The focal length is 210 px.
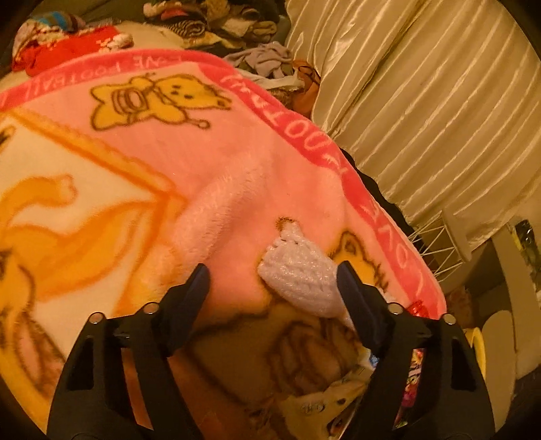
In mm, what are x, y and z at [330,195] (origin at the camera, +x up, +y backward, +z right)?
(22, -217, 65)

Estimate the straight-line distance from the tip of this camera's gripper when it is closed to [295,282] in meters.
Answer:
0.018

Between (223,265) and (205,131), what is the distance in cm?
16.3

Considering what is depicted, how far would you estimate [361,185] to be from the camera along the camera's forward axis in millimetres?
275

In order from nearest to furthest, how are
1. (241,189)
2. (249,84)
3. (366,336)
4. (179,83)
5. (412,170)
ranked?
(366,336) → (241,189) → (179,83) → (249,84) → (412,170)

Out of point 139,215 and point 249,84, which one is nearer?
point 139,215

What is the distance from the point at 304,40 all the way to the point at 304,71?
359 millimetres

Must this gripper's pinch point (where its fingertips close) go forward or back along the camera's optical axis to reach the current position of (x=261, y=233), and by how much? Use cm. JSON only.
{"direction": "forward", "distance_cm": 3.5}

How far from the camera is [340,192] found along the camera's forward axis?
22.4cm

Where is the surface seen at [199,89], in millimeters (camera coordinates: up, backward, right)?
(206, -282, -115)

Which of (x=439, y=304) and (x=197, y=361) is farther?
(x=439, y=304)

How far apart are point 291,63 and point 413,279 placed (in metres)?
1.373

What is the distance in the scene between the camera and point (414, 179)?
3.492ft

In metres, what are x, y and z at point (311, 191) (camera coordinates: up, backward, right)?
(0.026, -0.217, 0.043)

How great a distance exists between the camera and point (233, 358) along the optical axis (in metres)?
0.101

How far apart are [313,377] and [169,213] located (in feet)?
0.525

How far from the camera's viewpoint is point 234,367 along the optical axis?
97mm

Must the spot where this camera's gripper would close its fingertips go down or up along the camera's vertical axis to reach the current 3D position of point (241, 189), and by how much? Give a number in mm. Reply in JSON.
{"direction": "up", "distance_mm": 56}

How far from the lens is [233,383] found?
0.090m

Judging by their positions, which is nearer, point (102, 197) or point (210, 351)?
point (210, 351)

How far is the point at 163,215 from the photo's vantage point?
138 millimetres

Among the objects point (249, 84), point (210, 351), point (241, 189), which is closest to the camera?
point (210, 351)

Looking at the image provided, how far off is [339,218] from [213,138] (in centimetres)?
16.1

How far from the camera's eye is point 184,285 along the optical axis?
0.292ft

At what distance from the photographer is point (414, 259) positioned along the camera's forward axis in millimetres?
257

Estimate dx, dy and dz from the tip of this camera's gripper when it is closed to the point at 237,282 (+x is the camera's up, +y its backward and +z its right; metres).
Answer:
(-0.010, -0.002, -0.021)

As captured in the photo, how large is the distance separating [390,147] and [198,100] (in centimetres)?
122.0
